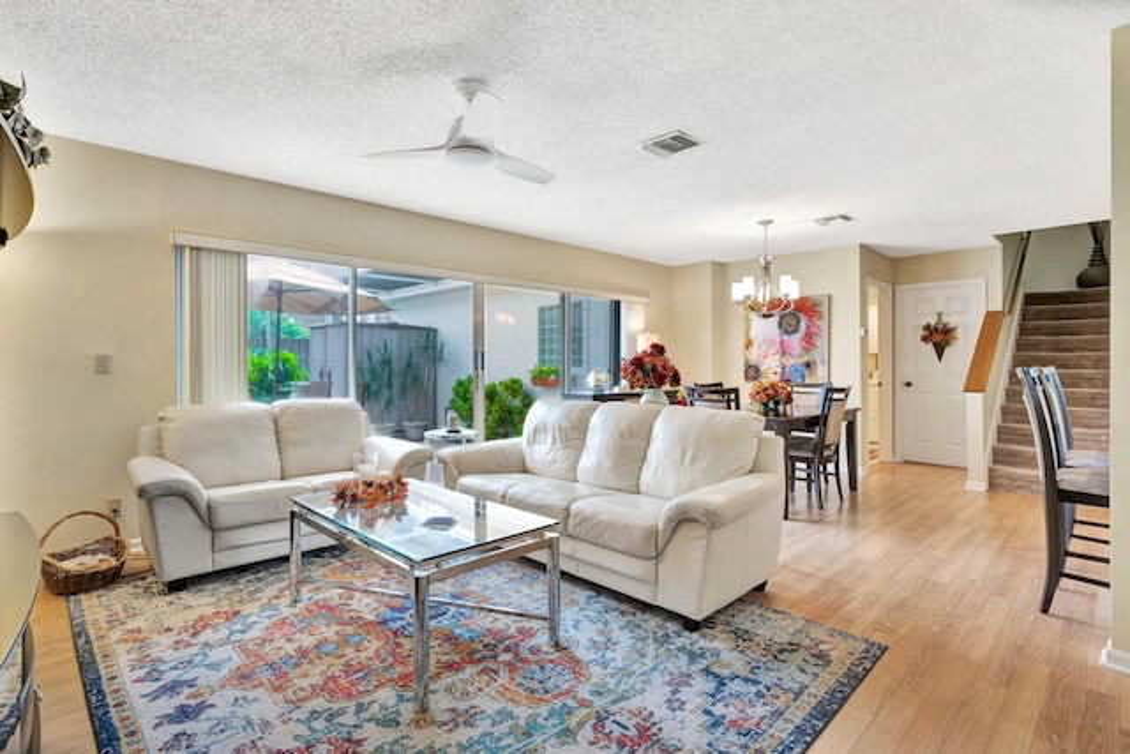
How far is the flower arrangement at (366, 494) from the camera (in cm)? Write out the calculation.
Opposite edges: (332, 496), (408, 488)
Physical size ≈ 36.6 cm
Apparent size = sqrt((408 - 332)^2 + (496 - 488)^2) = 76 px
Focal length ≈ 570 px
Depth = focal length * physical size / apparent size = 570 * 36.6 / 76 = 274.5 cm
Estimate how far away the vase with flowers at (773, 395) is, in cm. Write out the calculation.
Opposite edges: (748, 397), (792, 397)
Physical size ≈ 35.6 cm
Apparent size = 792 - 748 = 44 px
Depth = focal length * physical size / apparent size = 570 * 35.6 / 44 = 461.2 cm
